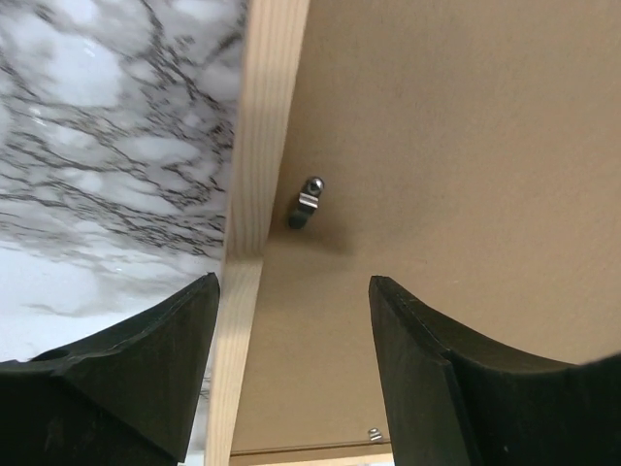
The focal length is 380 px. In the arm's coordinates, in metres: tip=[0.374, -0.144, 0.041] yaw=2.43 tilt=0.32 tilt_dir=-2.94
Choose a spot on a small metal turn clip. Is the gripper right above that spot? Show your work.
Small metal turn clip: at (307, 203)
Going straight down, the gripper lands at: (290, 258)
Gap right in the picture ≈ 0.007 m
Gap up in the picture ≈ 0.029 m
Picture right, in the arm's axes = (cos(yaw), sin(yaw)) = (cos(2.43), sin(2.43)) = (-0.757, 0.653)
Picture up, in the arm's axes = (-sin(yaw), cos(yaw)) = (-0.653, -0.757)
Move = gap right * picture right + gap up * picture up = 0.007 * (-0.757, 0.653) + 0.029 * (-0.653, -0.757) = (-0.024, -0.017) m
Goal = tip + move = (0.374, -0.144) + (-0.024, -0.017) = (0.350, -0.161) m
Distance to move = sqrt((-0.024)^2 + (-0.017)^2) = 0.029 m
Lined up (within 0.02 m)? 0.029 >= 0.02, so no
